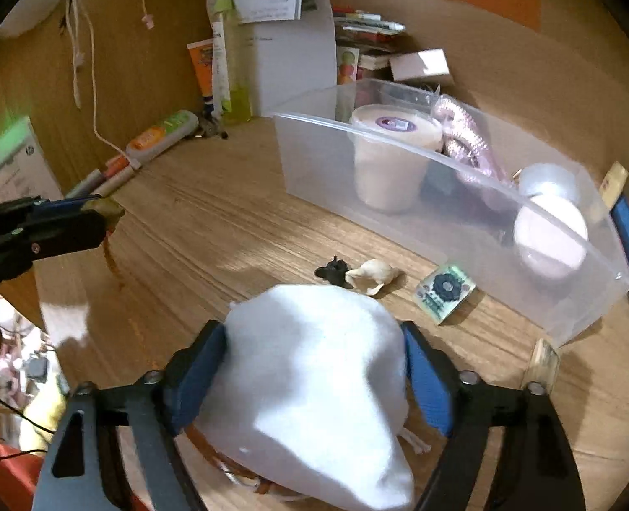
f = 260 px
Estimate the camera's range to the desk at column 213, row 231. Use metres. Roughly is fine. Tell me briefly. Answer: The desk at column 213, row 231 has a depth from the camera of 0.18 metres.
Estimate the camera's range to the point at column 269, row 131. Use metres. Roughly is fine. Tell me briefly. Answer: The point at column 269, row 131 has a depth from the camera of 0.30 metres.
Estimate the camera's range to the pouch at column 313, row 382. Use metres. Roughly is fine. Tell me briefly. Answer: The pouch at column 313, row 382 has a depth from the camera of 0.08 metres.
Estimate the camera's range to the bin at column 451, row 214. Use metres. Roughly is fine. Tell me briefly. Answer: The bin at column 451, row 214 has a depth from the camera of 0.13 metres.
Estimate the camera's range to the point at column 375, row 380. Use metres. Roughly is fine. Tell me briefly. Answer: The point at column 375, row 380 has a depth from the camera of 0.08 metres.
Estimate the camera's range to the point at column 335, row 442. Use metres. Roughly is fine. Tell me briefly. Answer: The point at column 335, row 442 has a depth from the camera of 0.06 metres.
